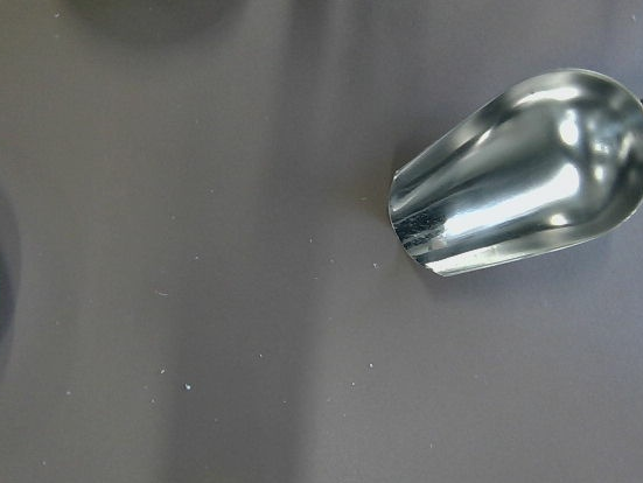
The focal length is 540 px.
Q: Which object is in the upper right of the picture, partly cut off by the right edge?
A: It is a shiny metal scoop.
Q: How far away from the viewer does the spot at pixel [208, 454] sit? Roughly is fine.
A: Estimated at 34 centimetres.
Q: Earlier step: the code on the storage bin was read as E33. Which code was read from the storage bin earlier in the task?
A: E33
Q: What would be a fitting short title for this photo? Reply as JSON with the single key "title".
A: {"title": "Shiny Metal Scoop on a Grey Surface"}
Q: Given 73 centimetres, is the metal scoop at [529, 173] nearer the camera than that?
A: Yes
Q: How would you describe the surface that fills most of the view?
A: Plain grey, with tiny pale specks
